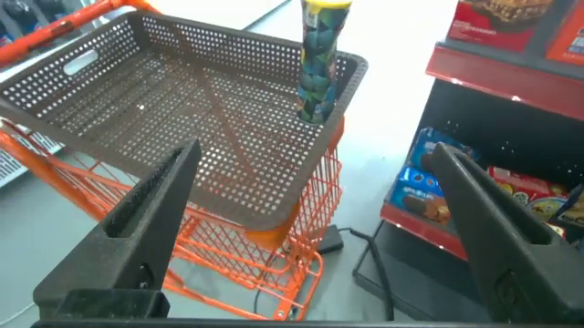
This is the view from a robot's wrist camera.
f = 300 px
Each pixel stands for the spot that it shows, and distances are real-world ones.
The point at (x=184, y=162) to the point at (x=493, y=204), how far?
104 mm
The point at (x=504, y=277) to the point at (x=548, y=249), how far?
13 mm
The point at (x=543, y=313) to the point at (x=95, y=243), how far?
109 mm
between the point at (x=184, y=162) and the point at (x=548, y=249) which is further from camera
The point at (x=184, y=162)
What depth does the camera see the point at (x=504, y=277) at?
81 mm
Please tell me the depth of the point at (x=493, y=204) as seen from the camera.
90 mm
